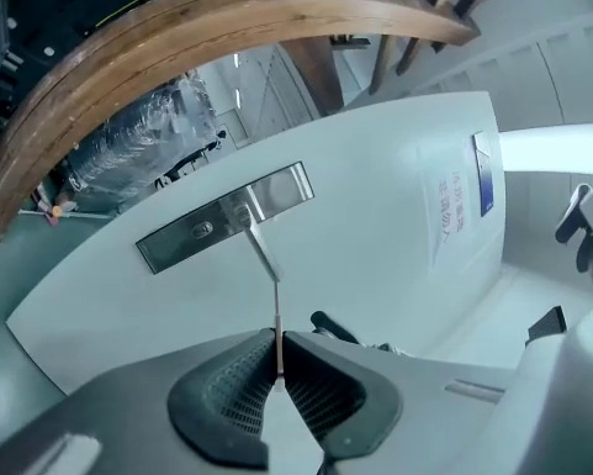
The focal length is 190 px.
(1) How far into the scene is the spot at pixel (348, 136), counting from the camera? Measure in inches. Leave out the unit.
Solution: 12.7
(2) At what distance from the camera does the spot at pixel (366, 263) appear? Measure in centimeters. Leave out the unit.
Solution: 39.5
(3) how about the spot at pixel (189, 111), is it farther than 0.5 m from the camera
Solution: yes
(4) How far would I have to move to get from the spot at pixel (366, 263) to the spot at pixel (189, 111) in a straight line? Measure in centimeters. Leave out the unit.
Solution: 92.6
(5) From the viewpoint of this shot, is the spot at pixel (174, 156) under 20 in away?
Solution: no
